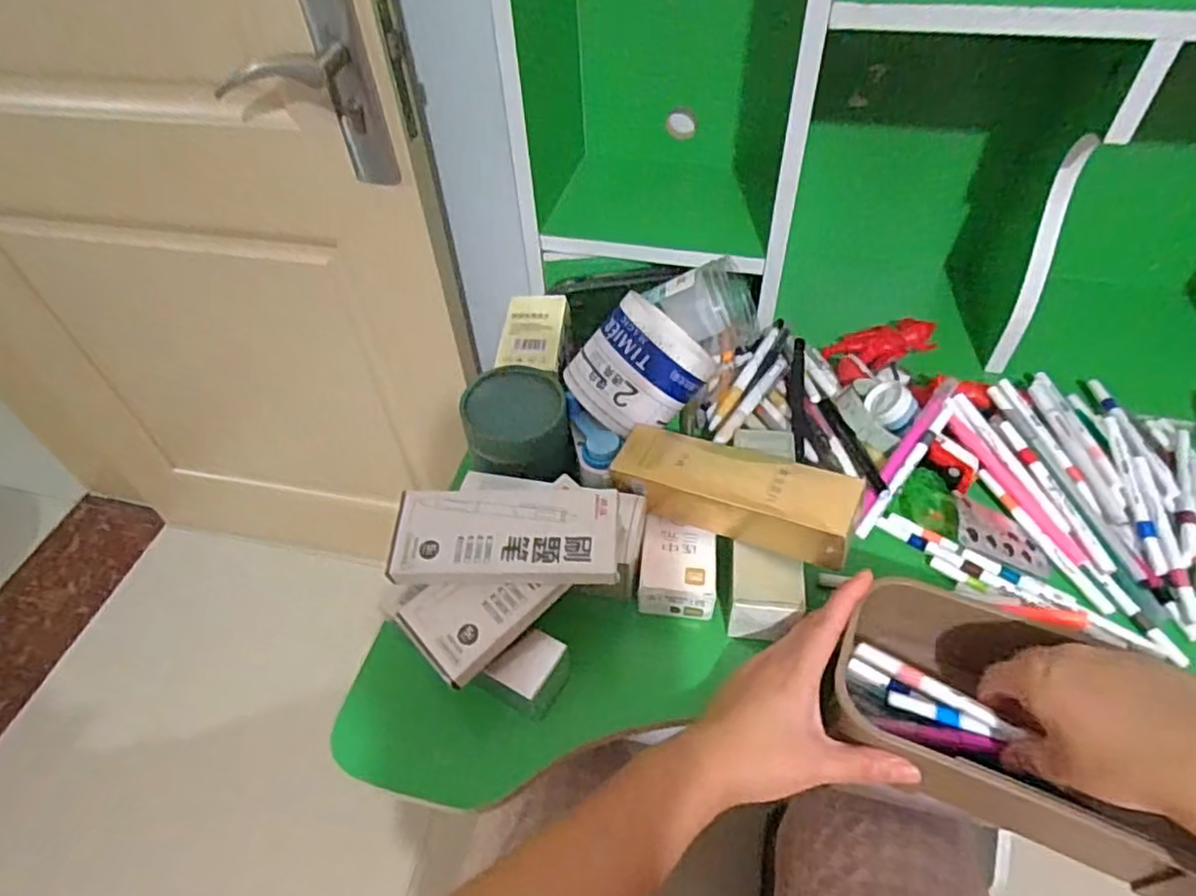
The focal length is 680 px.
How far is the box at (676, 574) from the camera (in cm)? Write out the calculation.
Edges: (670, 521), (670, 617)
Real span across the view: about 7.2 cm
Span in pixels = 617 - 521 = 96 px
Distance = focal length * real span / span in pixels = 680 * 7.2 / 96 = 51.0 cm
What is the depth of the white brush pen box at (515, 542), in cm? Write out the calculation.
Edges: (393, 536), (617, 536)
Real span across the view: about 15.2 cm
Span in pixels = 617 - 393 = 224 px
Distance = focal length * real span / span in pixels = 680 * 15.2 / 224 = 46.1 cm
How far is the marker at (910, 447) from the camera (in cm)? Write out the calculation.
Edges: (956, 380), (855, 532)
Real span across the view: about 15.3 cm
Span in pixels = sqrt((956 - 855)^2 + (532 - 380)^2) = 182 px
Distance = focal length * real span / span in pixels = 680 * 15.3 / 182 = 57.2 cm
